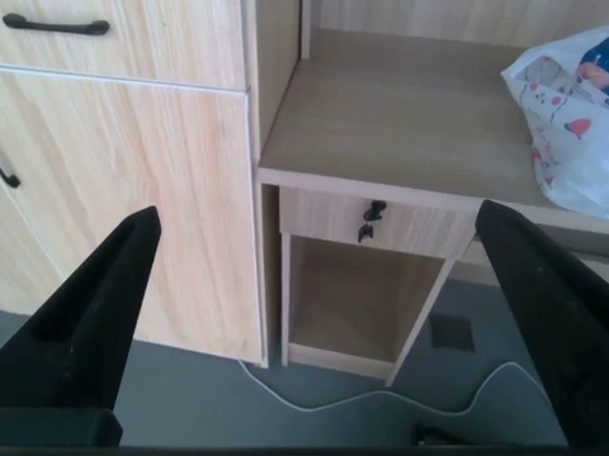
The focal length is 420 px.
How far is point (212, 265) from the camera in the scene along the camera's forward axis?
719 millimetres

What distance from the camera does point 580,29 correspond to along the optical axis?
0.77 meters

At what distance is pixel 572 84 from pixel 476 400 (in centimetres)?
75.5

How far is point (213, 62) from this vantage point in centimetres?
45.7

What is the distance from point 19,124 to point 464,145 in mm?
623

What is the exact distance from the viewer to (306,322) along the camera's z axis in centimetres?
100.3

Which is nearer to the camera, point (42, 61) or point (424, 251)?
point (42, 61)

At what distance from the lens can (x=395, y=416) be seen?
98.3cm

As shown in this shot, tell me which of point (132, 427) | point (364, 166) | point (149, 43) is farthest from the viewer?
point (132, 427)

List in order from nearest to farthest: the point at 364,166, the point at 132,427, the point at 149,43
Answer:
the point at 149,43
the point at 364,166
the point at 132,427

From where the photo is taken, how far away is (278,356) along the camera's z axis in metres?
1.05

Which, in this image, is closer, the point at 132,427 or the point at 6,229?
the point at 6,229

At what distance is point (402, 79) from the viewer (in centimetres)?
71.7

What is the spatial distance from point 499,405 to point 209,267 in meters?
0.77

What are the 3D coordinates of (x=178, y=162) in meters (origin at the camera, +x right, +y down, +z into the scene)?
(-0.174, -0.089, 0.563)

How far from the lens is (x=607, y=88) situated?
0.53 m

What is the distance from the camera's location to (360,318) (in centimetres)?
102.1

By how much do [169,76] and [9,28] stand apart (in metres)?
0.19

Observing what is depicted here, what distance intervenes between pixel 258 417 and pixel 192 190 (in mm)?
619

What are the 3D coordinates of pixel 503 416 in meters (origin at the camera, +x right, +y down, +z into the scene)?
(0.460, 0.440, 0.997)

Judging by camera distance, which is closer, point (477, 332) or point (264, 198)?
point (264, 198)

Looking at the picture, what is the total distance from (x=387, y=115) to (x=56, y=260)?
666 mm

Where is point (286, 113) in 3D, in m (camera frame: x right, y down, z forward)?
(-0.030, -0.174, 0.639)
